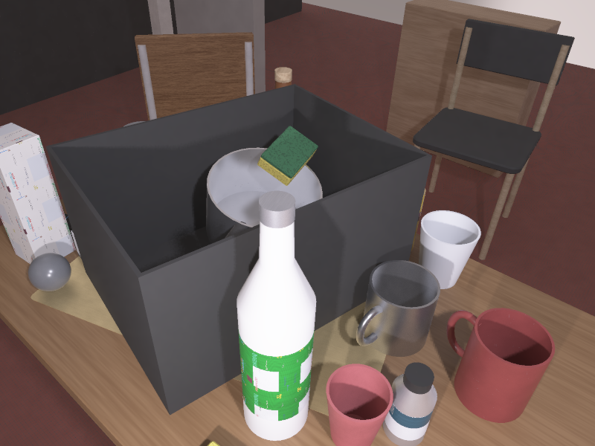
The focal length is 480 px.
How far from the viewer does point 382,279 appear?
2.200ft

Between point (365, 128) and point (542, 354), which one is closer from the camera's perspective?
point (542, 354)

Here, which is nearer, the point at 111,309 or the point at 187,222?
the point at 111,309

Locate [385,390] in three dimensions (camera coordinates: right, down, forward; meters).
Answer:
(0.094, 0.180, 0.518)

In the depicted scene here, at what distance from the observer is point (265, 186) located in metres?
0.817

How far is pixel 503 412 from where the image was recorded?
1.830 ft

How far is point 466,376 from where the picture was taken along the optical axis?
1.870 feet

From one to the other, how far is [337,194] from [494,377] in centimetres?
26.6

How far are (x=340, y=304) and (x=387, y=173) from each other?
202 millimetres

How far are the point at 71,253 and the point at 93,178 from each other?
0.178 meters

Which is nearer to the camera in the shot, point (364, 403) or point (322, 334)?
point (364, 403)

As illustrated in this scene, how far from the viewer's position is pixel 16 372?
1.572m

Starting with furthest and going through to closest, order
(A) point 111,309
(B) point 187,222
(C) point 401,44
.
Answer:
(C) point 401,44 → (B) point 187,222 → (A) point 111,309

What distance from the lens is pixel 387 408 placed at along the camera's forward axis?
49.1 centimetres

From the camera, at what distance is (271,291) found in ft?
1.391

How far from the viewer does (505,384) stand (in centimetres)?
52.9

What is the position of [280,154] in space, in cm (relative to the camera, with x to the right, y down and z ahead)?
(-2.6, -10.2, 71.4)

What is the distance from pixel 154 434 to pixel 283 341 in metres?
0.224

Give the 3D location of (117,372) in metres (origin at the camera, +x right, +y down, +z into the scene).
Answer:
(-0.227, 0.189, 0.611)

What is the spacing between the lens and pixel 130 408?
571 mm

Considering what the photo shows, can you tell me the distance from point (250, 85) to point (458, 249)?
137.6cm

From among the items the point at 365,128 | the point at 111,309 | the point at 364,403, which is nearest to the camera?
the point at 364,403

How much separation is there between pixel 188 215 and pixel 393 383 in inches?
17.72
